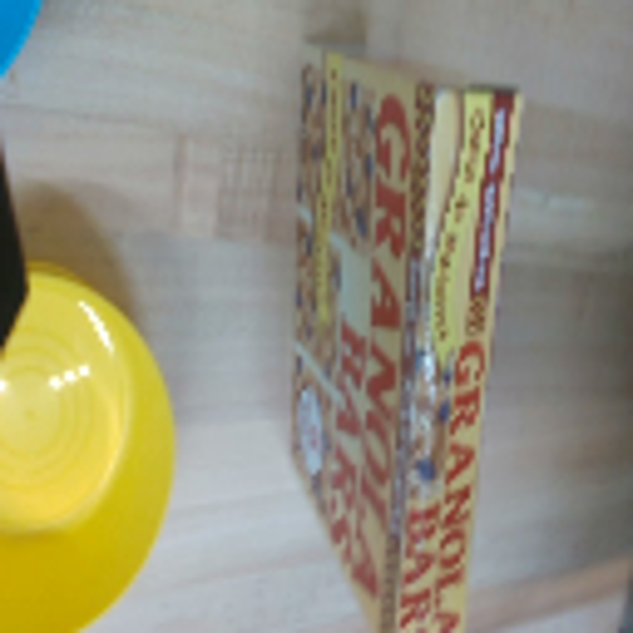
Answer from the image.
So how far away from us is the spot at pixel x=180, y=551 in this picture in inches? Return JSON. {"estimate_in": 13.2}
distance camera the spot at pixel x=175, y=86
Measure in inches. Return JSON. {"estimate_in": 10.9}
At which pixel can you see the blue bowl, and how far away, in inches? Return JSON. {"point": [12, 32], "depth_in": 8.7}
